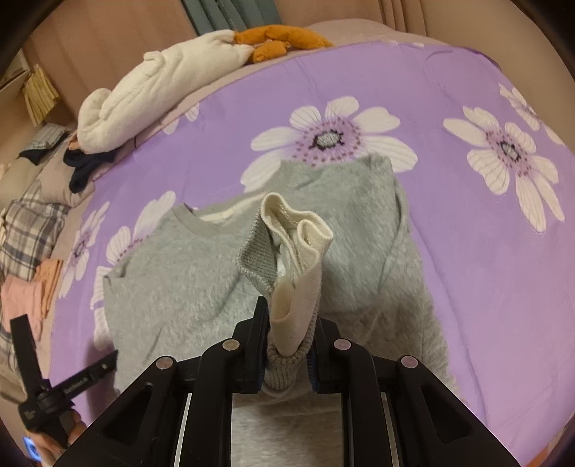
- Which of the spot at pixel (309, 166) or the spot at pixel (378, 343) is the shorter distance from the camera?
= spot at pixel (378, 343)
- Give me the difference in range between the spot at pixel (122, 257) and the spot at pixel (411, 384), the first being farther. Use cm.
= 23.5
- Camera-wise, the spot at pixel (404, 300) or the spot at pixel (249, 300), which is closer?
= spot at pixel (404, 300)
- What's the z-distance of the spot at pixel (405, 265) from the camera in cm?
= 13.5
